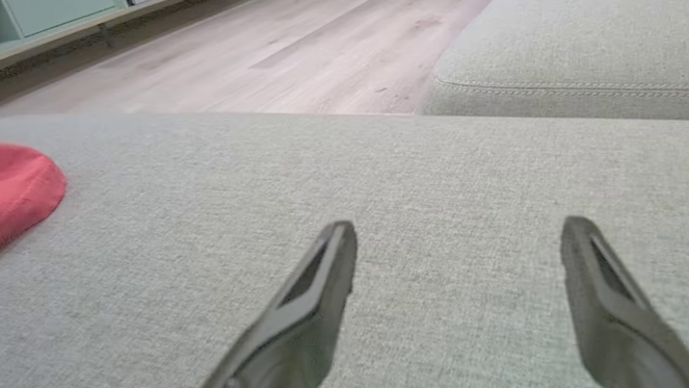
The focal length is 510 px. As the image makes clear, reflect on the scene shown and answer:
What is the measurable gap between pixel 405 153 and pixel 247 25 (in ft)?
7.488

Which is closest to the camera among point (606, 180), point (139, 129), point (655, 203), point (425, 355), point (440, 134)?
point (425, 355)

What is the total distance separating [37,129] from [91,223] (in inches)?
8.79

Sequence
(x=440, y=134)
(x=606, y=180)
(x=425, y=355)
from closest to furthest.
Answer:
1. (x=425, y=355)
2. (x=606, y=180)
3. (x=440, y=134)

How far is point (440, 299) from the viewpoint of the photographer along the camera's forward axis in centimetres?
17.9

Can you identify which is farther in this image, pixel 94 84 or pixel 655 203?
pixel 94 84

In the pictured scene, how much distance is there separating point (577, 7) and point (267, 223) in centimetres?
46.7

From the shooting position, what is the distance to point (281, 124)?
15.11 inches

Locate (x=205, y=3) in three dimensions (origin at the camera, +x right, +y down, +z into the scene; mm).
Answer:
(-746, -1045, 3019)

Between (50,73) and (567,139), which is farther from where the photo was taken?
(50,73)

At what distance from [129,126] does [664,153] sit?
1.263 feet

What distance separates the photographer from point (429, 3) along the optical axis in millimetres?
2195

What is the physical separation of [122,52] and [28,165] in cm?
223.2

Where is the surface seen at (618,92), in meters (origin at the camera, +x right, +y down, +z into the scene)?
(0.248, -0.094, 0.430)

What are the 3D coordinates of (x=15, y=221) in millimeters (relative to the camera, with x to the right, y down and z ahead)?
(-160, 13, 288)

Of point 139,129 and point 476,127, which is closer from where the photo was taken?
point 476,127

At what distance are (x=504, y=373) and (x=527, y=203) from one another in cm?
9.3

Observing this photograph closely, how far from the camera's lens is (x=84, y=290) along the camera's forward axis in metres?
0.235

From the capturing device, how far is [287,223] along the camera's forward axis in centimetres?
24.5

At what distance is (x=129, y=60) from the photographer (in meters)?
2.208

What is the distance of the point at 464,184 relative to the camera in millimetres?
243

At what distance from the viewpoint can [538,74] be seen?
468mm

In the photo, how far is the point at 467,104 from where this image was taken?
1.671ft
